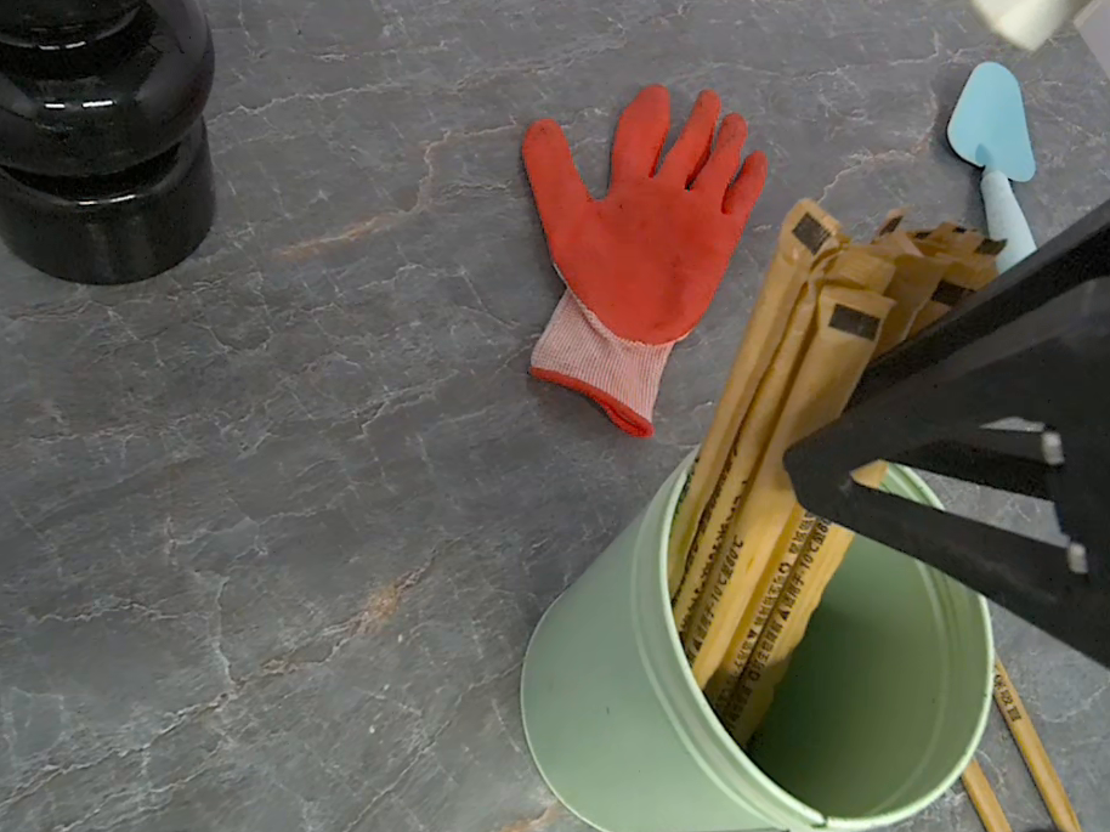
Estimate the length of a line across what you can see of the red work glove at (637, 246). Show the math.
Real size: about 10.8 cm
Opposite edges: (536, 200), (718, 284)
Size in the image = sqrt((718 - 536)^2 + (284 - 200)^2) = 200 px
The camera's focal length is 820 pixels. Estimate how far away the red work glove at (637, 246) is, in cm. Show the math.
Depth = focal length * real size / size in the image = 820 * 10.8 / 200 = 44.3 cm
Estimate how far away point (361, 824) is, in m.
0.303
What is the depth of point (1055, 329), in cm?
12.7
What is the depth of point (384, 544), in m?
0.350
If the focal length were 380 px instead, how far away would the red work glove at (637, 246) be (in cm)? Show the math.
Depth = focal length * real size / size in the image = 380 * 10.8 / 200 = 20.5 cm
